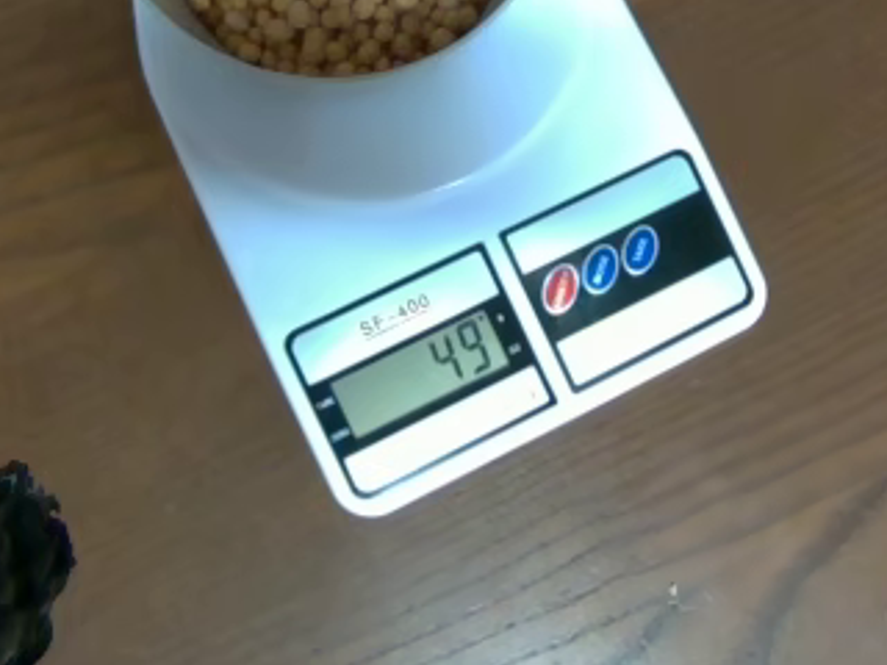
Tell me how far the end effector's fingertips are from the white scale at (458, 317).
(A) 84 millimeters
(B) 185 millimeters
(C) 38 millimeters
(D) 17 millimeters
(B) 185 millimeters
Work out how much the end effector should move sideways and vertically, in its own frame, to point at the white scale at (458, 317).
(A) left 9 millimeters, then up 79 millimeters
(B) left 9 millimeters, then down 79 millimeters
(B) left 9 millimeters, then down 79 millimeters
